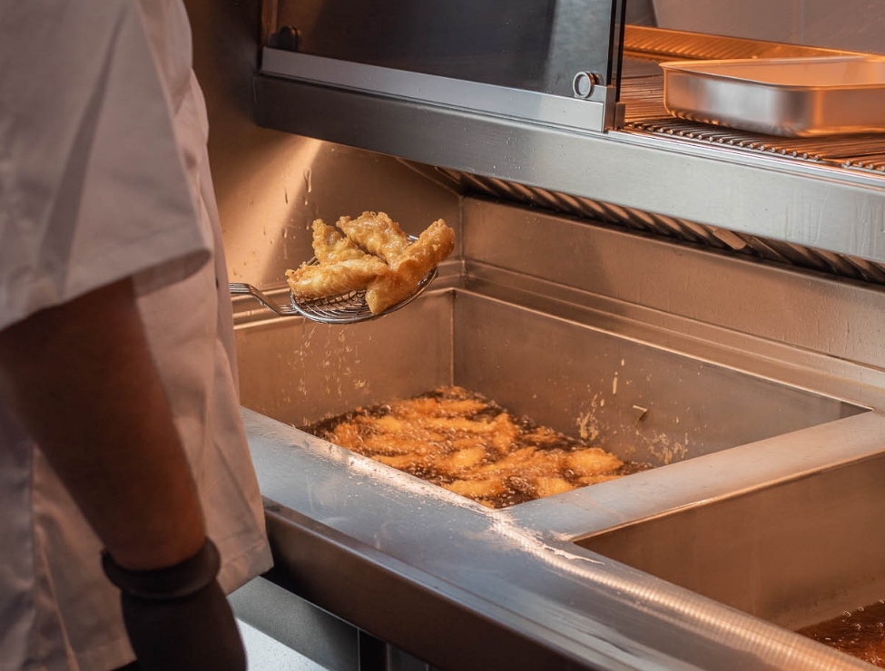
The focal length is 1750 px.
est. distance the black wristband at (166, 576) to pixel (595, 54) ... 81 centimeters
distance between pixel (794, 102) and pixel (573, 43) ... 27 centimeters
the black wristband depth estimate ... 138 centimeters
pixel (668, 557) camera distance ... 176 centimeters
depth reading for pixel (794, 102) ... 178 centimeters
